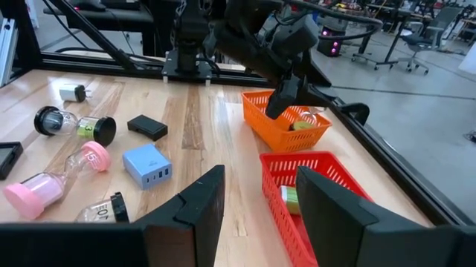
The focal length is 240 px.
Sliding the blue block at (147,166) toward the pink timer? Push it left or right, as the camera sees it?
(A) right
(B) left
(B) left

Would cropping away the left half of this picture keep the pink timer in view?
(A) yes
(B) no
(B) no

